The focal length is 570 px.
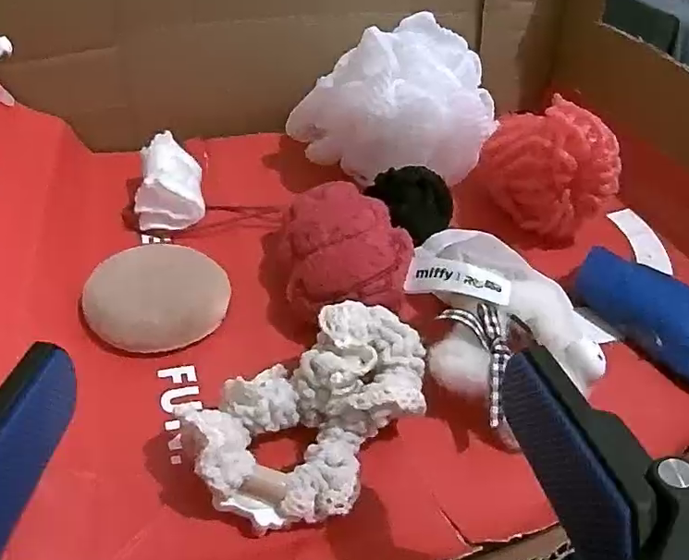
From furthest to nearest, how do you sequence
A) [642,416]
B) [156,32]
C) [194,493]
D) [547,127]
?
[156,32], [547,127], [642,416], [194,493]

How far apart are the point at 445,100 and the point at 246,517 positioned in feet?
0.602

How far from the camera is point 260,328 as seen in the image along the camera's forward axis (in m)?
0.200

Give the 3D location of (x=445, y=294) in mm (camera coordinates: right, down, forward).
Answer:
(31, 5, 177)

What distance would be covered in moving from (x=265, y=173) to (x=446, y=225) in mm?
97

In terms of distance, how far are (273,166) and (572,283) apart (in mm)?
157

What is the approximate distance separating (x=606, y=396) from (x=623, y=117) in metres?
0.195

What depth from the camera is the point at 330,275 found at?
18.4 cm

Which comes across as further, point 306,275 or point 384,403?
point 306,275

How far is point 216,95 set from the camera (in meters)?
0.287

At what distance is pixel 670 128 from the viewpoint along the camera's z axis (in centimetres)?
27.1

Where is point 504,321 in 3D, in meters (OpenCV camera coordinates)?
(0.050, 0.014, 0.175)

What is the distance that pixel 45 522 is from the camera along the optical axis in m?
0.129

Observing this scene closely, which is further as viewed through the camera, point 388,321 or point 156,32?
point 156,32

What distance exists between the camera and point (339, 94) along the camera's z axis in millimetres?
241

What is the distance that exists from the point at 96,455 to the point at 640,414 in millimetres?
177

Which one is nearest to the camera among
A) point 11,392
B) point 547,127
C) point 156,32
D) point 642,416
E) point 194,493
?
point 11,392

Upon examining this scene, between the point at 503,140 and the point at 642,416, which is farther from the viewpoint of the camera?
the point at 503,140

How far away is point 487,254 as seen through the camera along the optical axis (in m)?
0.210

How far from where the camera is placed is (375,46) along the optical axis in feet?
0.756

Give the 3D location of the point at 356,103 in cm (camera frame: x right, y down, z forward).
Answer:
(0.6, -7.5, 23.5)

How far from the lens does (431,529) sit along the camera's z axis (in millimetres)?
142

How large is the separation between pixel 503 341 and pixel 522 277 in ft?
0.116
